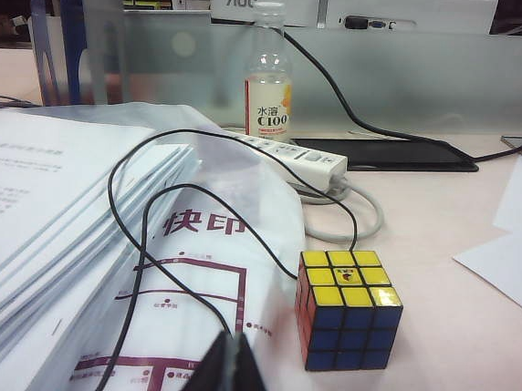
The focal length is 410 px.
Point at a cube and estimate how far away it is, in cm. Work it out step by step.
Position in the image: (349, 306)
Edge pixels: (348, 252), (348, 369)
Apparent size = 369 − 252 = 117 px
Actual size ≈ 7.9 cm
Depth = focal length × actual size ÷ apparent size = 410 × 7.9 ÷ 117 = 27.7 cm
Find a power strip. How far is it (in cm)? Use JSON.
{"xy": [316, 167], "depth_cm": 47.0}
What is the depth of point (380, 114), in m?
0.70
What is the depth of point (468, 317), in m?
0.34
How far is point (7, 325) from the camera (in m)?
0.21
